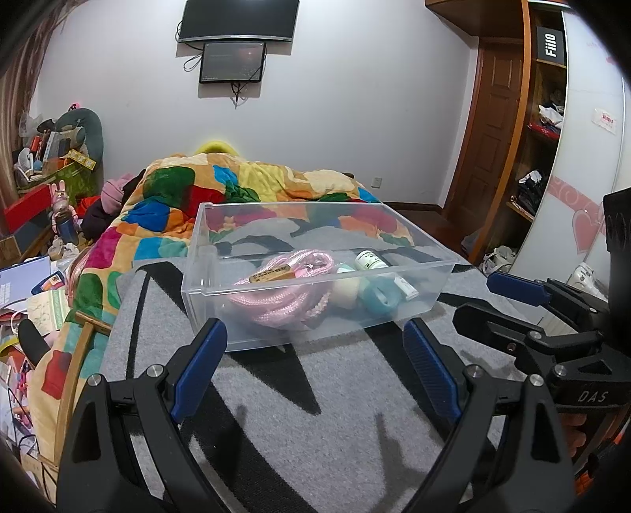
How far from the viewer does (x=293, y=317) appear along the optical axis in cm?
18.1

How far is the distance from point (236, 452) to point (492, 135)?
244.6 centimetres

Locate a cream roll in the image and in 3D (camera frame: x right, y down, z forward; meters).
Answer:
(347, 290), at (0.025, 0.027, 0.184)

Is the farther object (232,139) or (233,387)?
(232,139)

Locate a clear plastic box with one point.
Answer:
(197, 257)

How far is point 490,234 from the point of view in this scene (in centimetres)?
121.8

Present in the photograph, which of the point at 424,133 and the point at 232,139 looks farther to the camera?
the point at 424,133

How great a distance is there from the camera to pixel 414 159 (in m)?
1.970

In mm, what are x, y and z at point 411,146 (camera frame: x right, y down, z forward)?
(856, -968, 1875)

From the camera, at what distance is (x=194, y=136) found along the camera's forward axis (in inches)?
51.94

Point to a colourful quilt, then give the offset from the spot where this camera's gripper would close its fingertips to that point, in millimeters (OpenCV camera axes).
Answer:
(236, 185), offset (-256, -264, 610)

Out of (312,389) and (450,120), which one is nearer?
(312,389)

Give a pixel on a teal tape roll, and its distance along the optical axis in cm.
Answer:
(380, 296), 20.4 cm

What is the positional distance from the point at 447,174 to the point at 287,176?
2.076 metres

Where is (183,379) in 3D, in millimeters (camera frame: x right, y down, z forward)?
(-45, 42, 65)

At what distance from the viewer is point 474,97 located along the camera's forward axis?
1568 mm

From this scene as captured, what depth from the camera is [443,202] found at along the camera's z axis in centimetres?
229.0

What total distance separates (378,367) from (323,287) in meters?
0.088

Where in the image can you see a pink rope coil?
(276, 304)

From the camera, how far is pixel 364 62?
1328 millimetres

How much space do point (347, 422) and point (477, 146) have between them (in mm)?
2440

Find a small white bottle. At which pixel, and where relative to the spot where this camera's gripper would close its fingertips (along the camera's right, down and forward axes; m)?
(370, 261), offset (0.066, -0.028, 0.150)

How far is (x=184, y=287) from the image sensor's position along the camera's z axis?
0.448 feet
